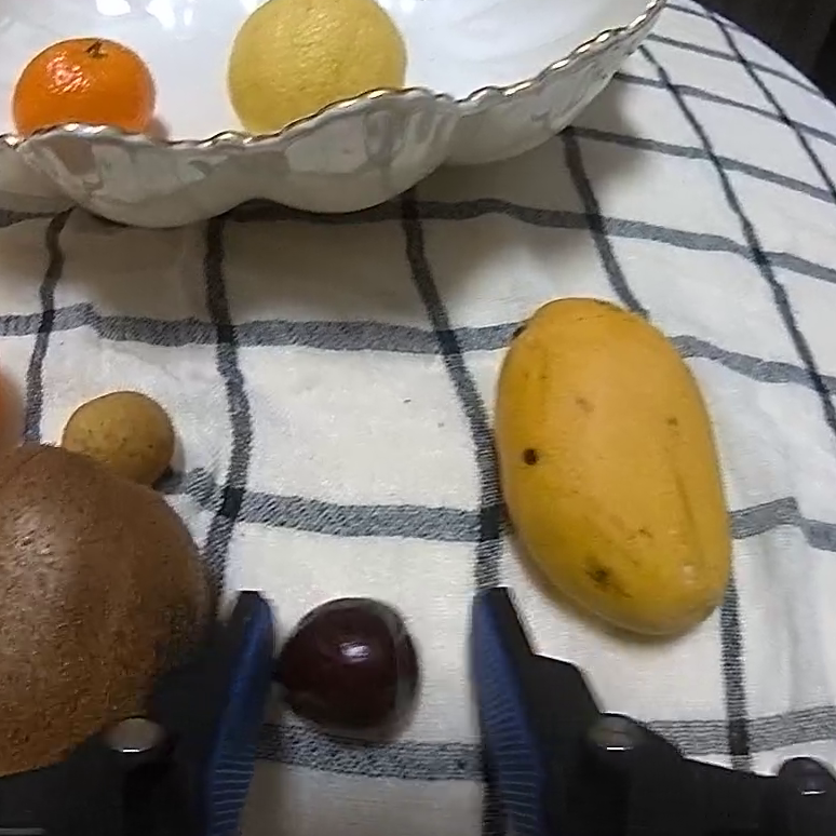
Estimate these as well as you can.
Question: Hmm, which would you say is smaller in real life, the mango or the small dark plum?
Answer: the small dark plum

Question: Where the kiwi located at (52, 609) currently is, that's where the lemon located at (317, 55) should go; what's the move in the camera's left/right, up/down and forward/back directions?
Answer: 3.4 cm left, 13.0 cm down, 6.8 cm back

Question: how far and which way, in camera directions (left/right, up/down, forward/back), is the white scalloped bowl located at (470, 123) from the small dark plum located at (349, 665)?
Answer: 2.7 cm right, 11.2 cm up, 3.1 cm forward

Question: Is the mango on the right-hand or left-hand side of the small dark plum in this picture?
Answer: right

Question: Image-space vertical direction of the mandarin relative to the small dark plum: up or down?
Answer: up

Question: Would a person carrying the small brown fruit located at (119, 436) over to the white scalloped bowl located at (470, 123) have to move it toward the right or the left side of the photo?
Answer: right

